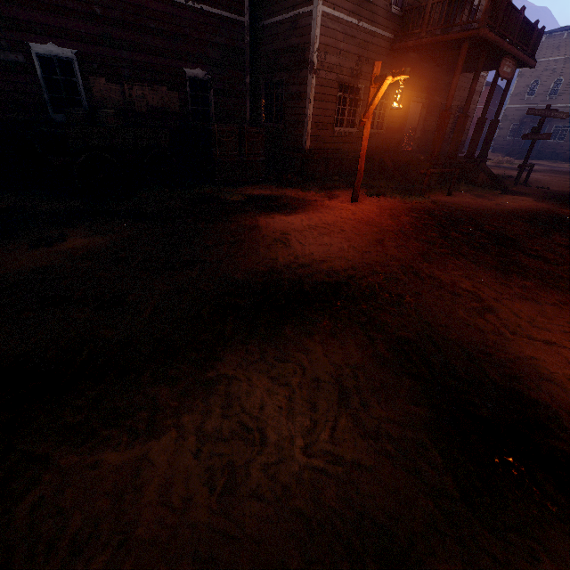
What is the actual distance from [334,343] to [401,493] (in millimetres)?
1388

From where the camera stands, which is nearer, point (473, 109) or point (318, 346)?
point (318, 346)

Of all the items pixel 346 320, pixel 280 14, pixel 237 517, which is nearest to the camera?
pixel 237 517

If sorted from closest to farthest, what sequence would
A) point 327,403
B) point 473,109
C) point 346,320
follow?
1. point 327,403
2. point 346,320
3. point 473,109

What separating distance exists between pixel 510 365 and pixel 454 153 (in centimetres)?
1202

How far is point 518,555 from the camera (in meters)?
1.53

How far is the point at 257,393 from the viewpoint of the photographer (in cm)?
234

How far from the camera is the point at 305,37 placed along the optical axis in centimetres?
901

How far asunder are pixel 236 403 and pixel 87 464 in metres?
0.99

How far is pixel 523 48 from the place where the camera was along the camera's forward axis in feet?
36.8

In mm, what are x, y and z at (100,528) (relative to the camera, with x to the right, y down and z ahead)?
(-992, 1307, 1529)

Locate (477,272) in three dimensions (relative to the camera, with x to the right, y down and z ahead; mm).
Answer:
(3156, -197, 4664)

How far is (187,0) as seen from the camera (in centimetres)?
870

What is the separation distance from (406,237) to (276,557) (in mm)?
5818

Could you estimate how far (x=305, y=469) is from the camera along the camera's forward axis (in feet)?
6.02

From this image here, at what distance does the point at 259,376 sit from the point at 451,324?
7.74ft

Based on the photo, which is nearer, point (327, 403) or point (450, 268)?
point (327, 403)

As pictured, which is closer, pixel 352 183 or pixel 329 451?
pixel 329 451

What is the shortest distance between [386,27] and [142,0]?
8161mm

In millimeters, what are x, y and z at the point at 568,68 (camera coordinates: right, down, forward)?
(27558, -21068, 27688)

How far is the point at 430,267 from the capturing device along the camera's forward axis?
15.5 ft

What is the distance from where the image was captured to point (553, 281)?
452 centimetres

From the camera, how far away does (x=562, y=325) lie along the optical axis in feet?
11.3
